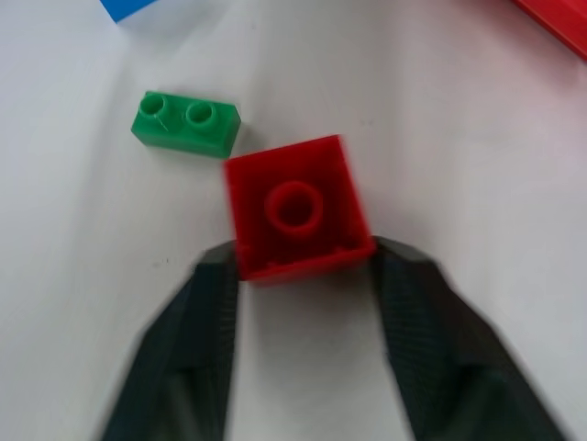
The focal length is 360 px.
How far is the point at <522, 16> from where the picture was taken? about 13.3 cm
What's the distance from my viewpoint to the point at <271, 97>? about 13.4 cm
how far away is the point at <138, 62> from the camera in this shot about 14.7 cm
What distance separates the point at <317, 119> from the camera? about 12.8 cm
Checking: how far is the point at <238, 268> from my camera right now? about 8.7 cm
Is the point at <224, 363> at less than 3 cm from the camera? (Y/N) N
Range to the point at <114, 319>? about 11.6 cm
